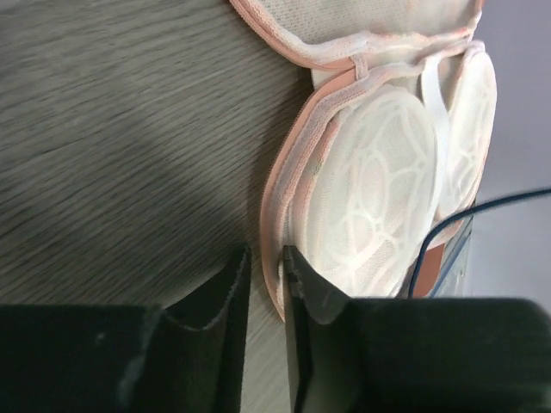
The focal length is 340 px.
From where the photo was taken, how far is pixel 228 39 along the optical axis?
4.63 inches

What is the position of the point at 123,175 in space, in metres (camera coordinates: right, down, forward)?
(-0.047, -0.010, 0.103)

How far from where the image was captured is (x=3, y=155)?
80mm

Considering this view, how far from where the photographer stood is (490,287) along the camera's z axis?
568mm

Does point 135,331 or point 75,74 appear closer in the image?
point 135,331

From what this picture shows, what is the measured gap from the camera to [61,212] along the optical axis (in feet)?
0.304

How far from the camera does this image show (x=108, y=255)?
10.6cm

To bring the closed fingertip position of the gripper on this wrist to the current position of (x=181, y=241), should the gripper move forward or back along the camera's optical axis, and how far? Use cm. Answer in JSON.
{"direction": "back", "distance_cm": 2.5}

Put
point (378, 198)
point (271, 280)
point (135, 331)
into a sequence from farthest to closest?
1. point (378, 198)
2. point (271, 280)
3. point (135, 331)

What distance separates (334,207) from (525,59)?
358 millimetres

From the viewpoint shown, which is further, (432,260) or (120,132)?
(432,260)

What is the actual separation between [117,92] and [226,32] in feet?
0.146

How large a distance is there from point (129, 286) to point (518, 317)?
0.360 feet

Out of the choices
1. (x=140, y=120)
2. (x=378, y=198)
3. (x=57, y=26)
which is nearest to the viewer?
(x=57, y=26)

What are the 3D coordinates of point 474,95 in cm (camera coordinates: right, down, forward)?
(16.4, -9.3, 27.7)

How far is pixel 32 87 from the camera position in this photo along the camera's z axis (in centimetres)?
8.1

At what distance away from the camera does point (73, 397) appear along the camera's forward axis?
0.028m

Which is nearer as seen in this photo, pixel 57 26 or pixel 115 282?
pixel 57 26

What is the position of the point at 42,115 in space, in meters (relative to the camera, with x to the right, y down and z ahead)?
(-0.059, -0.023, 0.084)

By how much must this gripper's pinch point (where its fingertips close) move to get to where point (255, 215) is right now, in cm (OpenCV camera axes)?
(-0.6, -1.5, 0.1)

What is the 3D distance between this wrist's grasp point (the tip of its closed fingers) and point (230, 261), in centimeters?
3.2

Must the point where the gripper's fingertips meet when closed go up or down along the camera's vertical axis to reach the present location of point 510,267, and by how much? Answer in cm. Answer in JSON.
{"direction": "down", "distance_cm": 7.5}

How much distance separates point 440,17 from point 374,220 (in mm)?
149

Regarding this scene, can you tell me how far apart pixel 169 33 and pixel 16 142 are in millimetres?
52

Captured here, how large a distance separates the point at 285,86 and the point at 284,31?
2.4cm

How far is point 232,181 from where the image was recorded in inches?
5.35

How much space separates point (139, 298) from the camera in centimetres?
11.8
